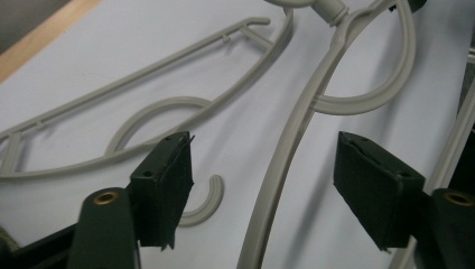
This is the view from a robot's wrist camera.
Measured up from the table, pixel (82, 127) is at 0.0cm.
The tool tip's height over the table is 10.8cm.
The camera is 21.2cm above the table.
